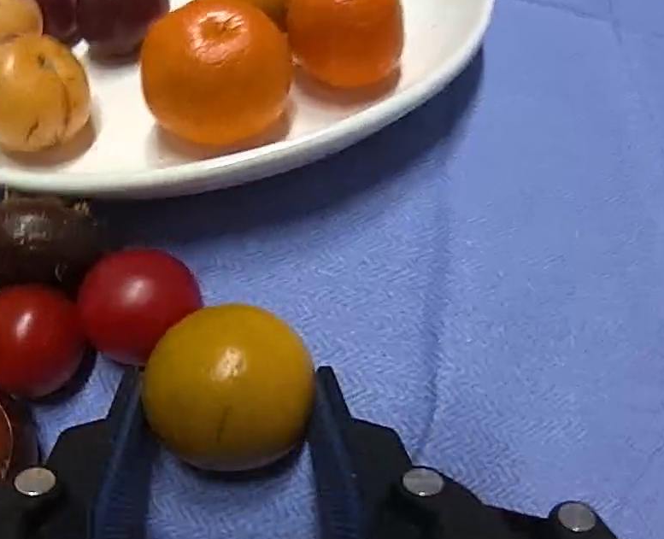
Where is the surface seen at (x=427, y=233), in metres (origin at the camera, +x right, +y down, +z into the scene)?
(0.029, -0.011, 0.157)

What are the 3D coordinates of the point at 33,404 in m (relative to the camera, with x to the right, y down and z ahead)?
(-0.082, 0.039, 0.126)

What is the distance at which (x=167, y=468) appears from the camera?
0.120 m

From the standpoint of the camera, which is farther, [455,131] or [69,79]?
[455,131]

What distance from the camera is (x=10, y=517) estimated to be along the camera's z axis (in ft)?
0.202

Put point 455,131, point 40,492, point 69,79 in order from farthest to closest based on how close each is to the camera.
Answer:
point 455,131 → point 69,79 → point 40,492

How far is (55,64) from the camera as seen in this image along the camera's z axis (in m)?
0.149

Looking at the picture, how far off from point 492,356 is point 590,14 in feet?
0.658

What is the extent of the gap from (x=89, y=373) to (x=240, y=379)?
0.191 ft

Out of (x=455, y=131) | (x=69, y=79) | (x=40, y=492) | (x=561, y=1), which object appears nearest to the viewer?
(x=40, y=492)

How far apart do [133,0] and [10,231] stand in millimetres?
112

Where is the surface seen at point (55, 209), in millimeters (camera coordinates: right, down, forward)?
(-69, -15, 119)

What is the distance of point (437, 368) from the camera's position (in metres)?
0.135

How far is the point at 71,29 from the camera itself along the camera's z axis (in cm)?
19.6

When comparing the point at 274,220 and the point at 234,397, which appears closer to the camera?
the point at 234,397

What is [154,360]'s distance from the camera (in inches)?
4.23

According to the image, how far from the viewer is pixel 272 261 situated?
152 mm

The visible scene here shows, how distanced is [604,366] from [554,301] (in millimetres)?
25

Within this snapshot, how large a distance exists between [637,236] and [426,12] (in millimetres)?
122

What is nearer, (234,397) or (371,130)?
(234,397)

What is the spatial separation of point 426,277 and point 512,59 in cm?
11.6

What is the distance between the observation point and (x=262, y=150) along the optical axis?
12.8cm

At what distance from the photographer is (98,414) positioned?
12.6 centimetres
